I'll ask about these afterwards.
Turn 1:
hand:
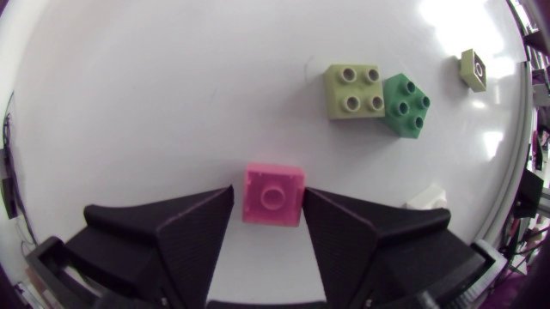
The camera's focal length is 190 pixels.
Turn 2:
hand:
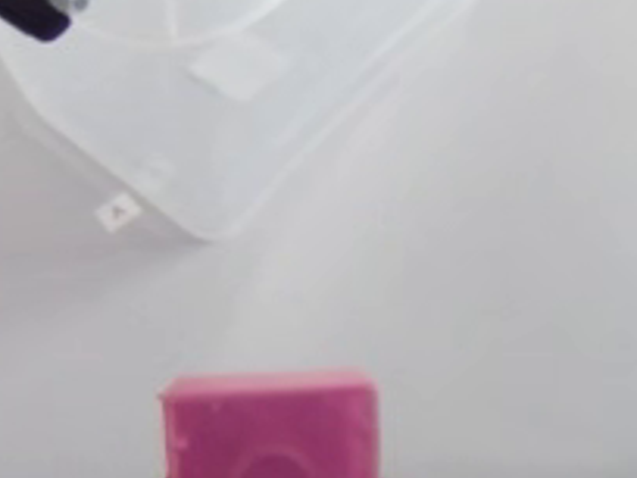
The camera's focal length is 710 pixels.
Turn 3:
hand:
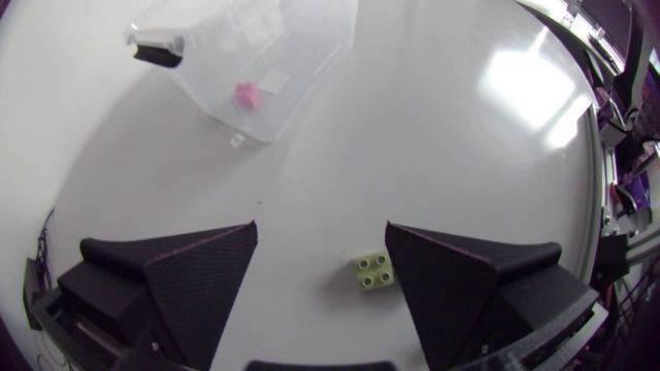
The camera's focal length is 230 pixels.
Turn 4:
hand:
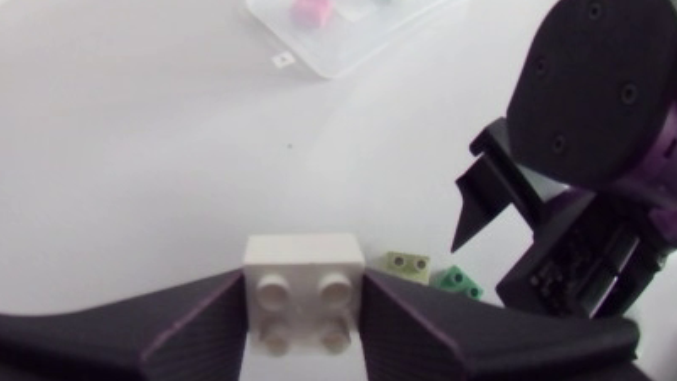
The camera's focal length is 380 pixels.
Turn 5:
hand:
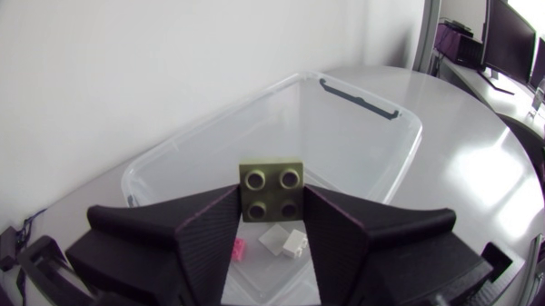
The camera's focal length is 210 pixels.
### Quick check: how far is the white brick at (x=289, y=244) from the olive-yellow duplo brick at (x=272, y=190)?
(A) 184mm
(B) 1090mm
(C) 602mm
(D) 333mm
A

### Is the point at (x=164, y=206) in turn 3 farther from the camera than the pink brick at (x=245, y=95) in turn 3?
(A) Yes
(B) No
B

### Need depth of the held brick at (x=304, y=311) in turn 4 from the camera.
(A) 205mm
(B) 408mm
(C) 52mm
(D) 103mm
D

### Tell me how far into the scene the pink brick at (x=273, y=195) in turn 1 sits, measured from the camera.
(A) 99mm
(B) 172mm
A

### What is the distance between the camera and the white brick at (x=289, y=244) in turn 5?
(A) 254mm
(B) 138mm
A

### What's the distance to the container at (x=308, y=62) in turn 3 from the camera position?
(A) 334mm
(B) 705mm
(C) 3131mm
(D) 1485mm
A

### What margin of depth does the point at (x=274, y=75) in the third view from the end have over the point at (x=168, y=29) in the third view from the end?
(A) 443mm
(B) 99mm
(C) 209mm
C

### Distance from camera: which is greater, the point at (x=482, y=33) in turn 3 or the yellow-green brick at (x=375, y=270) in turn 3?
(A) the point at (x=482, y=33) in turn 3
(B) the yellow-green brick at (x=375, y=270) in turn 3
A

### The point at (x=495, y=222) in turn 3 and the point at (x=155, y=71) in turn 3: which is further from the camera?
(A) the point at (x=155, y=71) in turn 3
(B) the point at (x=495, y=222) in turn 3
A

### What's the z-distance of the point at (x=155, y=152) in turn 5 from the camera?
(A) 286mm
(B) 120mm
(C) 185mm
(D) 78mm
C

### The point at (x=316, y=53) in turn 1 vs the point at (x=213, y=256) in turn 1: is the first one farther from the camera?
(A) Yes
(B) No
A

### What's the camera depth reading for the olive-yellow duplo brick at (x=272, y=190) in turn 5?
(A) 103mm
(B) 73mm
A

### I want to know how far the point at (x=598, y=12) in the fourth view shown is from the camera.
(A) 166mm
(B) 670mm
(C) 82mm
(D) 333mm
C

